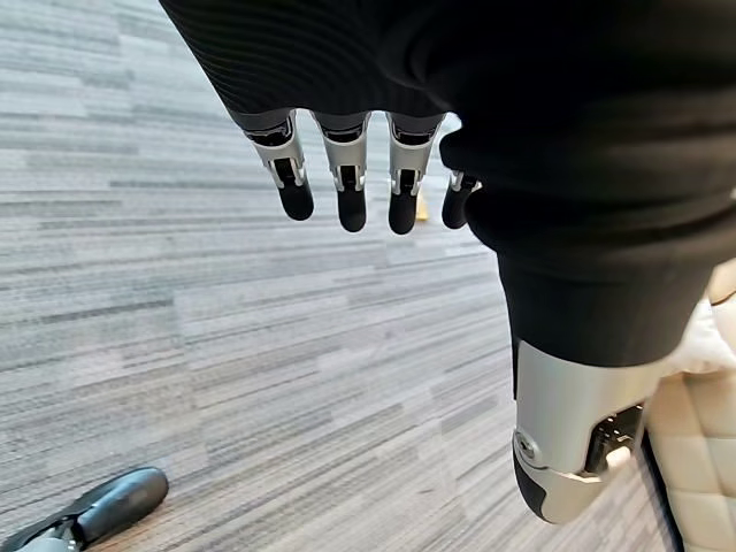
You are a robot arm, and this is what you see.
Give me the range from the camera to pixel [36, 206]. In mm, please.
Approximately 541 millimeters
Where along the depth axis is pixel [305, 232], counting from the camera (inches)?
Approximately 30.3 inches
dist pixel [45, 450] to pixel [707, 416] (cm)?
Approximately 158.3 centimeters
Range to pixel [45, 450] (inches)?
Approximately 18.6 inches
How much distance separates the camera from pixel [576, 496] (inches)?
Approximately 2.8 inches
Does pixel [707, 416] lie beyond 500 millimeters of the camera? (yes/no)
Yes
